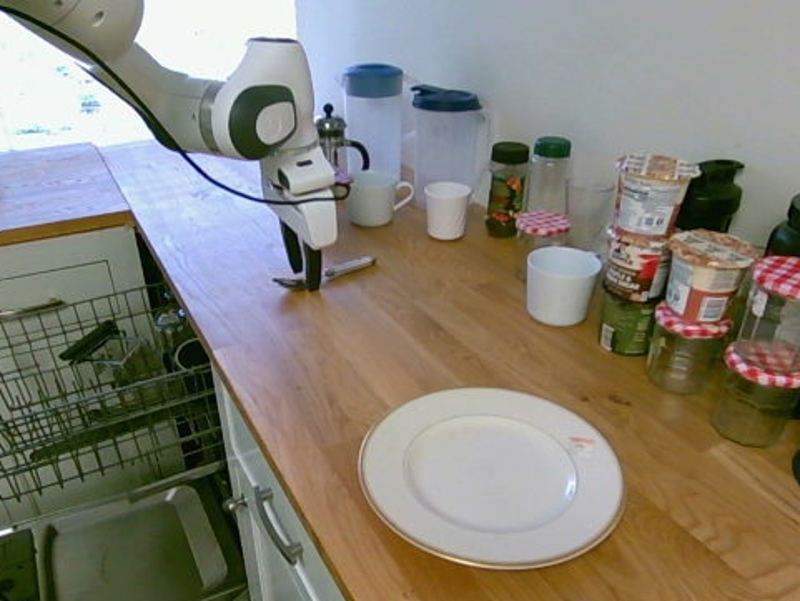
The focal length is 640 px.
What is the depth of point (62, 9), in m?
0.529
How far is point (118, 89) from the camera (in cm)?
71.9
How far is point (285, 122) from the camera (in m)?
0.778
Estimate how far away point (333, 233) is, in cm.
86.9
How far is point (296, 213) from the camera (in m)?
0.885
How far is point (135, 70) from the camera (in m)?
0.722
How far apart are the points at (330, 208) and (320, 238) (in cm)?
4.2
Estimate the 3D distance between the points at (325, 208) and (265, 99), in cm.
15.9
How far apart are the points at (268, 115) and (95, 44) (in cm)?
22.0
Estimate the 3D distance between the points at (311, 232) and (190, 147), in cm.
18.2
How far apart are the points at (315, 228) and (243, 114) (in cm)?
17.5
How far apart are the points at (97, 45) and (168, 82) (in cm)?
20.7
